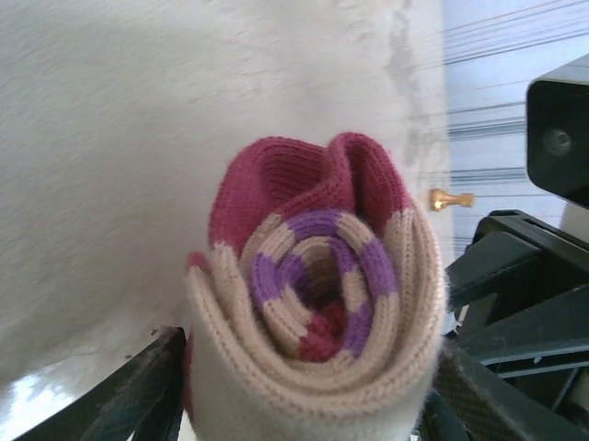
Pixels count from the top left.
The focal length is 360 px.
[request] Checking: how far is the point at (165, 33) from my camera right now? Reply in plain English.
[reply] In this image, the depth of the point at (165, 33) is roughly 4.9 inches.
[request] From where the camera stands, is the point at (465, 280) or the point at (44, 319) closer? Reply in plain English.
[reply] Of the point at (465, 280) and the point at (44, 319), the lower depth value goes to the point at (44, 319).
[request] How far away does the point at (536, 43) sit from the point where this was shot? Reply in plain English.
[reply] The z-distance from the camera to the point at (536, 43) is 18.9 inches.
